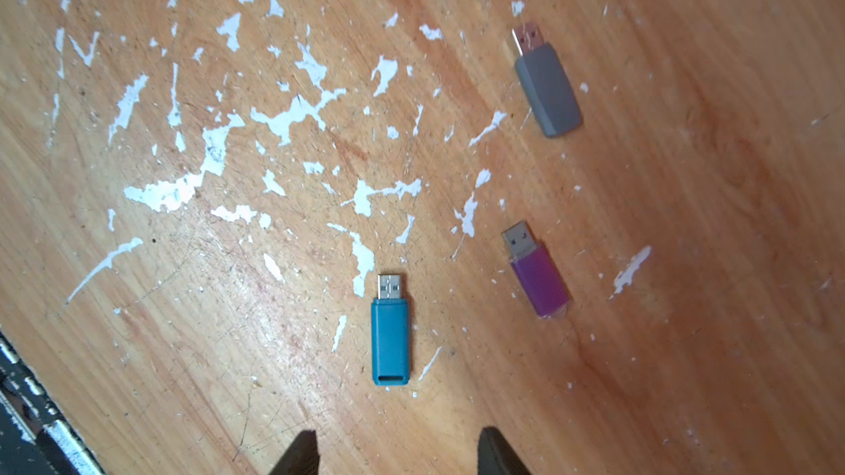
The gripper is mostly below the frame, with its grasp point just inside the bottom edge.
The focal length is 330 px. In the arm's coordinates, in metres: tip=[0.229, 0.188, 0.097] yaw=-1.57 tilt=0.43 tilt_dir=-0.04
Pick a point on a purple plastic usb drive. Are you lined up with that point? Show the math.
Purple plastic usb drive: pixel (539, 277)
Where the gripper would land: (400, 358)
Offset right in the picture ~ 0.072 m
Offset up in the picture ~ 0.040 m
Picture right, in the arm's axes = (cos(yaw), sin(yaw)) = (cos(-1.57), sin(-1.57)) = (0.001, -1.000)
Picture up, in the arm's axes = (-sin(yaw), cos(yaw)) = (1.000, 0.001)
Move = offset right * picture right + offset up * picture up = 0.072 * (0.001, -1.000) + 0.040 * (1.000, 0.001) = (0.040, -0.072) m
New position = tip + move = (0.229, 0.188) + (0.040, -0.072) = (0.269, 0.116) m
Distance to move = sqrt(0.040**2 + (-0.072)**2) = 0.082 m
Lined up (within 0.02 m)? 0.082 >= 0.02, so no
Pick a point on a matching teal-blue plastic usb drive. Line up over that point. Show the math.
Matching teal-blue plastic usb drive: pixel (390, 339)
Where the gripper would land: (400, 358)
Offset right in the picture ~ -0.005 m
Offset up in the picture ~ 0.009 m
Picture right, in the arm's axes = (cos(yaw), sin(yaw)) = (cos(-1.57), sin(-1.57)) = (0.001, -1.000)
Picture up, in the arm's axes = (-sin(yaw), cos(yaw)) = (1.000, 0.001)
Move = offset right * picture right + offset up * picture up = -0.005 * (0.001, -1.000) + 0.009 * (1.000, 0.001) = (0.009, 0.005) m
New position = tip + move = (0.229, 0.188) + (0.009, 0.005) = (0.238, 0.193) m
Distance to move = sqrt(0.009**2 + 0.005**2) = 0.010 m
Lined up to begin with (within 0.02 m)? 0.010 < 0.02, so yes
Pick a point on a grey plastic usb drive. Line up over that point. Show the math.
Grey plastic usb drive: pixel (546, 90)
Where the gripper would land: (400, 358)
Offset right in the picture ~ 0.074 m
Offset up in the picture ~ 0.129 m
Picture right, in the arm's axes = (cos(yaw), sin(yaw)) = (cos(-1.57), sin(-1.57)) = (0.001, -1.000)
Picture up, in the arm's axes = (-sin(yaw), cos(yaw)) = (1.000, 0.001)
Move = offset right * picture right + offset up * picture up = 0.074 * (0.001, -1.000) + 0.129 * (1.000, 0.001) = (0.129, -0.074) m
New position = tip + move = (0.229, 0.188) + (0.129, -0.074) = (0.358, 0.114) m
Distance to move = sqrt(0.129**2 + (-0.074)**2) = 0.149 m
Lined up to begin with (within 0.02 m)? 0.149 >= 0.02, so no
